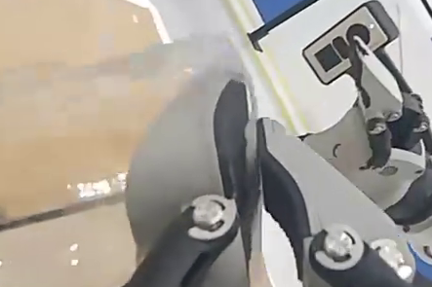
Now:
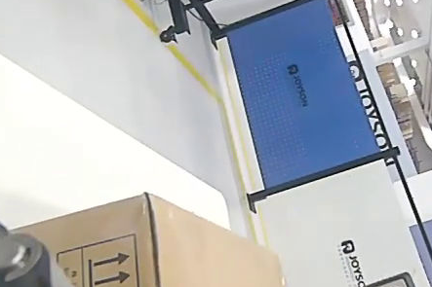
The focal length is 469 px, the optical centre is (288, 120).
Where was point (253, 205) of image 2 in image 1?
[256, 44]
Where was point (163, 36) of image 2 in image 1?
out of view
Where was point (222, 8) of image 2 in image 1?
out of view
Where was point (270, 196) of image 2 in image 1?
[272, 30]
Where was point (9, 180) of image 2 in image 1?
out of view
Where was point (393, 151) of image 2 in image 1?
out of view
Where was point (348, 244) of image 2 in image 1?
hidden
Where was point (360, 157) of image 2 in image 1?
out of view
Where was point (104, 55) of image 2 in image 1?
out of view
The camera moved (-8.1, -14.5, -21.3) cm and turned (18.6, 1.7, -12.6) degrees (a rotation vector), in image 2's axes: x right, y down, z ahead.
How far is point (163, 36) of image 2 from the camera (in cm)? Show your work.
Same point in image 1: out of view, so can't triangulate
Estimated depth ≈ 275.9 cm
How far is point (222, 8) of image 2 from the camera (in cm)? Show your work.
Same point in image 1: out of view, so can't triangulate
Estimated depth ≈ 380.7 cm
